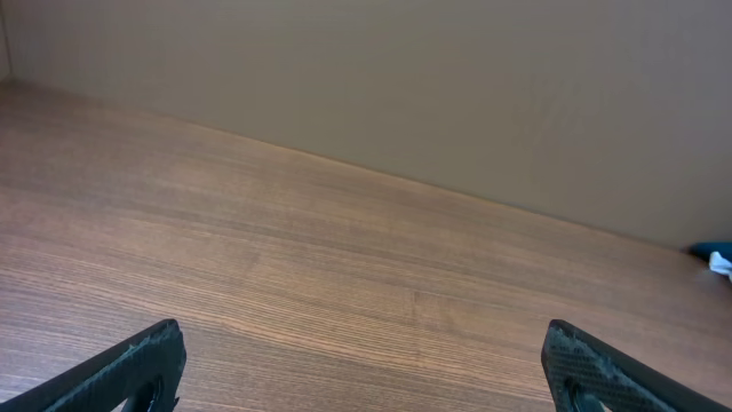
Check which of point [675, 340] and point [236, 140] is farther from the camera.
point [236, 140]
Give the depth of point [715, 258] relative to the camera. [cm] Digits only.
64.8
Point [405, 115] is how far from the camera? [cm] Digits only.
58.0
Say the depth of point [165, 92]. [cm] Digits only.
58.2
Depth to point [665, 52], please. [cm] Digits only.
50.8
